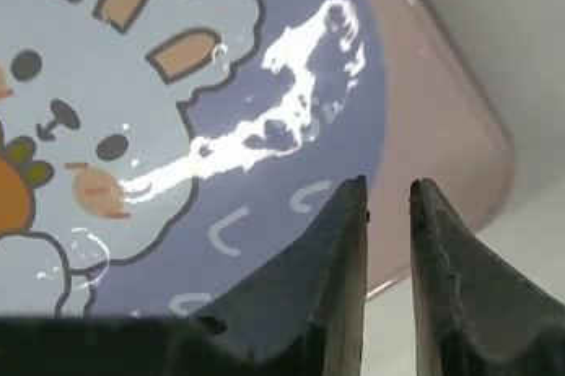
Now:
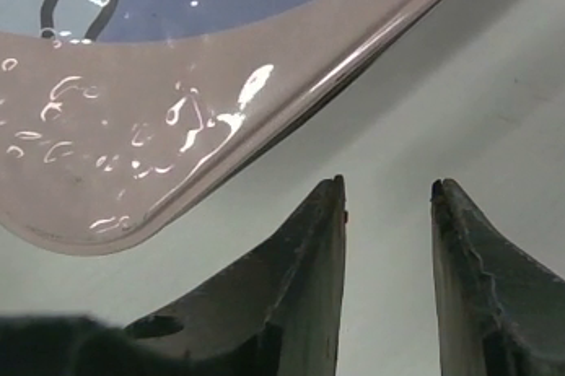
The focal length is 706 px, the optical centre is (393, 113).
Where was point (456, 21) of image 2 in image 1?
hidden
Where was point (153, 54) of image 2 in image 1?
hidden
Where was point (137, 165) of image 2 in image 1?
out of view
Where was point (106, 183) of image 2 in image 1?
out of view
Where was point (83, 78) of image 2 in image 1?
hidden
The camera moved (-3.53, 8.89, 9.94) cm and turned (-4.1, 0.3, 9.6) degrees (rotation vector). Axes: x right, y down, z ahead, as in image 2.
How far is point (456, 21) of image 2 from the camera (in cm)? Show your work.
In image 1: hidden, so can't triangulate
Estimated depth ≈ 18.2 cm
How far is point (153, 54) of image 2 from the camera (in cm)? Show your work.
In image 1: hidden, so can't triangulate
Estimated depth ≈ 11.8 cm
